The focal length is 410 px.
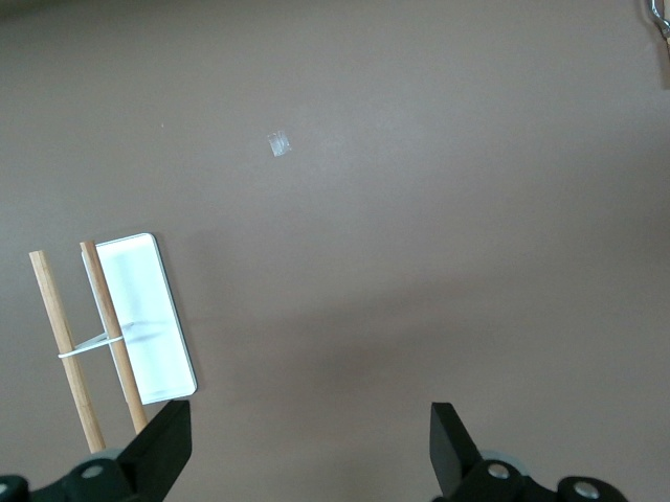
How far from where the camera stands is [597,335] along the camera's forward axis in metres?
0.555

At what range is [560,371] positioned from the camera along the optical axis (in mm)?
563

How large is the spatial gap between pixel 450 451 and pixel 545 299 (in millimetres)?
498

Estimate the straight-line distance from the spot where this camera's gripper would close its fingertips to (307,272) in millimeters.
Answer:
400

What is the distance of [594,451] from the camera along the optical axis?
0.574 m

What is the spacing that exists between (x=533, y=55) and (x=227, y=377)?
23.60 inches

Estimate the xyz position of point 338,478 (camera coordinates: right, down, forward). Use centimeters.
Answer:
(0.1, 33.0, 59.5)

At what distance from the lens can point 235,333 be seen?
22.65 inches

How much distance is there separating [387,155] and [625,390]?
1.529 feet

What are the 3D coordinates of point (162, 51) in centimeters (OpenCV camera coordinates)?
(-23.3, -27.1, 53.4)

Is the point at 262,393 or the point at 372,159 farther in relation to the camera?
the point at 262,393

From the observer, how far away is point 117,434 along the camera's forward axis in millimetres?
601

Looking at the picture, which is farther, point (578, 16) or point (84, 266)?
point (84, 266)

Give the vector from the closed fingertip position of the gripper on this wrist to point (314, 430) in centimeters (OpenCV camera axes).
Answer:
(-2.4, 19.2, 42.4)

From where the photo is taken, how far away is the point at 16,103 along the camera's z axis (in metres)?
0.550

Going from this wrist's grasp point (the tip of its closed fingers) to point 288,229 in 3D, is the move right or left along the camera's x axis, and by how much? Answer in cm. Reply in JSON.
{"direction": "left", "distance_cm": 5.8}

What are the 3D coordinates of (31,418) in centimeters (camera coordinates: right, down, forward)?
(-46.0, 24.6, 60.4)

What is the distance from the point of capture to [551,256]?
0.545 meters

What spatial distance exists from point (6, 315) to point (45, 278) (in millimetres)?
229

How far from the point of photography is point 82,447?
0.607 meters

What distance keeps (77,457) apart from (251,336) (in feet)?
1.097

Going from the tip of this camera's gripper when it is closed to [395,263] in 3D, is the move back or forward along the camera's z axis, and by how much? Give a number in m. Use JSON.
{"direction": "forward", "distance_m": 0.390}

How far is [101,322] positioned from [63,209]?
6.61 inches

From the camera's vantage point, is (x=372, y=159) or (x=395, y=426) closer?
(x=372, y=159)

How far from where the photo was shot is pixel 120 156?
1.813 feet
